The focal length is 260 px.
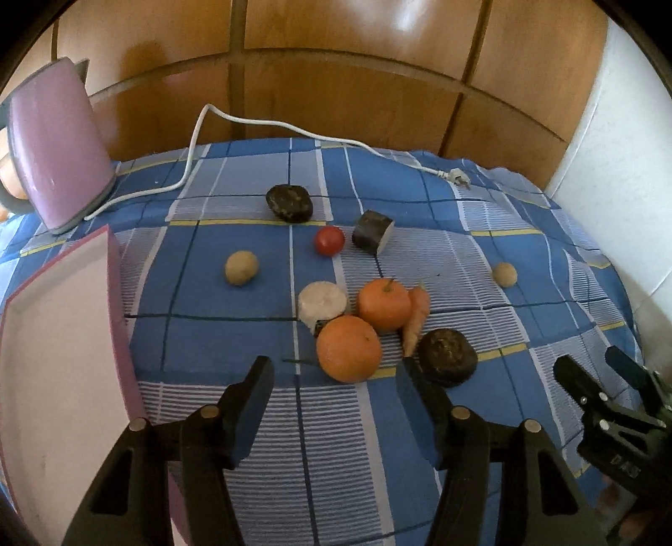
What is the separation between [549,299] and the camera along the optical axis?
9.54 inches

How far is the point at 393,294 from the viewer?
17.1 cm

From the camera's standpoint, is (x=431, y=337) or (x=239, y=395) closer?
(x=239, y=395)

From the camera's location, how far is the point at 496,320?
8.30 inches

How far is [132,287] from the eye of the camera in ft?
0.570

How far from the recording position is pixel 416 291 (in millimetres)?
193

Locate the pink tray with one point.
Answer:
[55,337]

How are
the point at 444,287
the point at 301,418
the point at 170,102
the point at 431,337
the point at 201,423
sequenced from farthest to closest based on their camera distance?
the point at 170,102, the point at 444,287, the point at 431,337, the point at 301,418, the point at 201,423

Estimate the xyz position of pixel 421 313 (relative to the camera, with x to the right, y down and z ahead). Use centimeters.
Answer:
(6.5, 1.5, 18.5)

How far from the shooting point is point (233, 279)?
0.613ft

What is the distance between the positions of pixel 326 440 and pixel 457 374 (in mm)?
95

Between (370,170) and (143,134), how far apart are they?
1.322 feet

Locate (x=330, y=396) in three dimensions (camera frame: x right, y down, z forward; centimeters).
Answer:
(-0.2, 6.6, 15.5)

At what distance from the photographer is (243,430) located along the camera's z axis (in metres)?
0.068

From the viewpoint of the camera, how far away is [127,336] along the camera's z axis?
14.8 cm

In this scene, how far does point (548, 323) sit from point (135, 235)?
46.3cm

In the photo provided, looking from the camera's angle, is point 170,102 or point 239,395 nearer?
point 239,395
